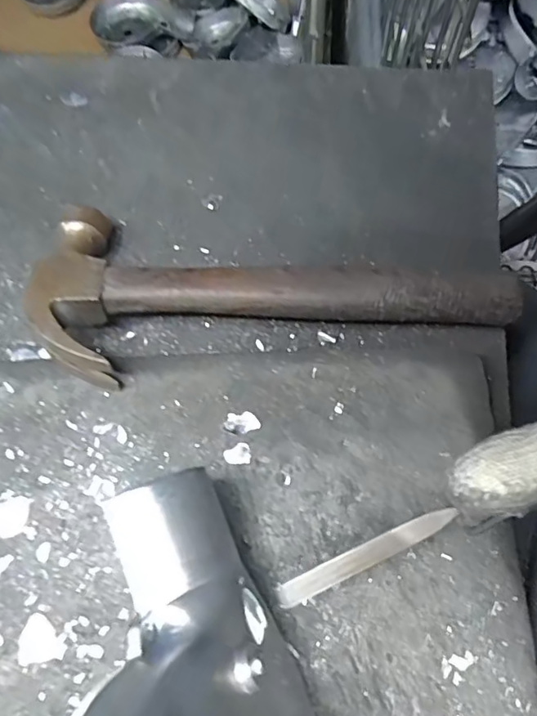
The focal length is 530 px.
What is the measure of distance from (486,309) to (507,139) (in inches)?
28.35

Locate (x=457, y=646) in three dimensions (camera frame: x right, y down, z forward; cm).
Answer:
(9.0, 13.7, 24.8)

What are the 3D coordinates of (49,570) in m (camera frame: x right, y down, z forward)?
(-0.112, 0.108, 0.270)

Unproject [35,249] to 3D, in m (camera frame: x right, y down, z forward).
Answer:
(-0.161, -0.075, 0.370)

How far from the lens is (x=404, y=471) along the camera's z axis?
278mm

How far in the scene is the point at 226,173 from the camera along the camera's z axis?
1.266 feet

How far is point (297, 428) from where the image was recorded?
28.9 cm

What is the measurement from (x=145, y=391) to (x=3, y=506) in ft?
0.31

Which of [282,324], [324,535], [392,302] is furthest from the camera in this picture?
[282,324]

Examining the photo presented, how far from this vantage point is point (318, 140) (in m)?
0.39

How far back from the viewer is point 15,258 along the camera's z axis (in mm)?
369

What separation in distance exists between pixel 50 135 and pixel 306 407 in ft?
0.95

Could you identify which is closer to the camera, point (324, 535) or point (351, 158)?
point (324, 535)

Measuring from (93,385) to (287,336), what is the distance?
0.400 feet

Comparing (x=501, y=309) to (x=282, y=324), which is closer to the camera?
(x=501, y=309)

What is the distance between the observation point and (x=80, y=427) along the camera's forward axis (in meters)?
0.29

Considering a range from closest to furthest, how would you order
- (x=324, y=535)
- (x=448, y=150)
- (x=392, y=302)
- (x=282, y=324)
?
(x=324, y=535), (x=392, y=302), (x=282, y=324), (x=448, y=150)

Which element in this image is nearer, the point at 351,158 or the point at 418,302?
the point at 418,302

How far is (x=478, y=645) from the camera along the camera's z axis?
0.25 meters

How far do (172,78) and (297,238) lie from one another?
172mm

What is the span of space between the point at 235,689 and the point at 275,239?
0.874ft

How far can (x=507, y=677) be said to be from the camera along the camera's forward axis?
24.2cm

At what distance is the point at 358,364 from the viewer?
30.2cm
